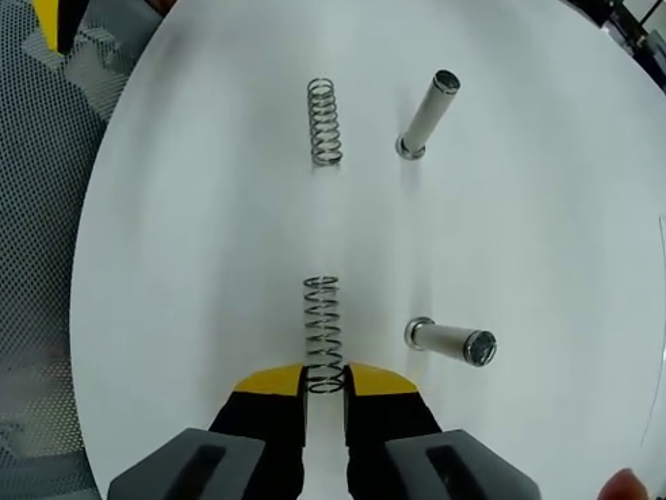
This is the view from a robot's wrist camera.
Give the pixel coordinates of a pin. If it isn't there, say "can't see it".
(452, 340)
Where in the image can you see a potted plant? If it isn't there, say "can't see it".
can't see it
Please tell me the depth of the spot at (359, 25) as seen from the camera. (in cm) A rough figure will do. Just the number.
17
